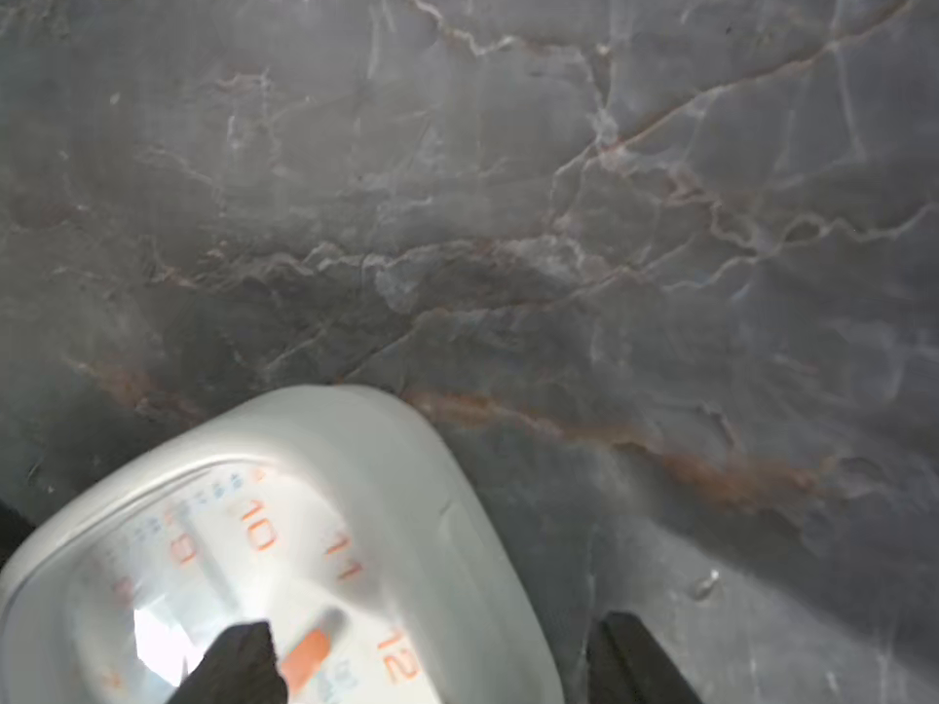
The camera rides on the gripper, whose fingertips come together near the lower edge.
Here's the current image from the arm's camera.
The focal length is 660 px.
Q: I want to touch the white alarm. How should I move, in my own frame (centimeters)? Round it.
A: 2 cm to the left / 1 cm up / 2 cm forward.
